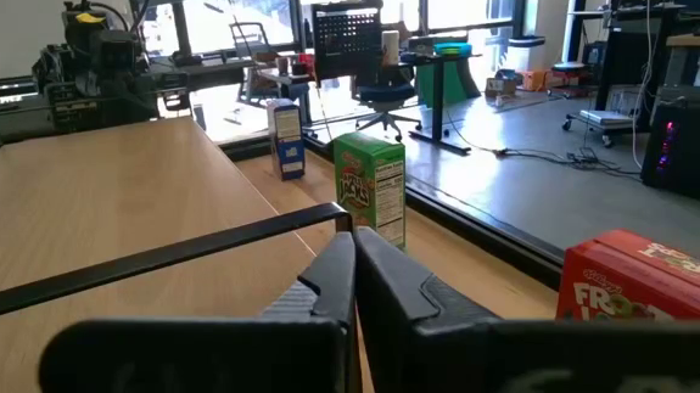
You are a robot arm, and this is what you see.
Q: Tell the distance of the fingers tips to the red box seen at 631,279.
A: 6.9 inches
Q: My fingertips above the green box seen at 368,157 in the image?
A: no
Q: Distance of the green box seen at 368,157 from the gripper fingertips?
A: 11.1 inches
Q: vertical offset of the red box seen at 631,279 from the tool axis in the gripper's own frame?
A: down 2.5 inches
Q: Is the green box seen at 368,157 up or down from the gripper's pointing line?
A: down
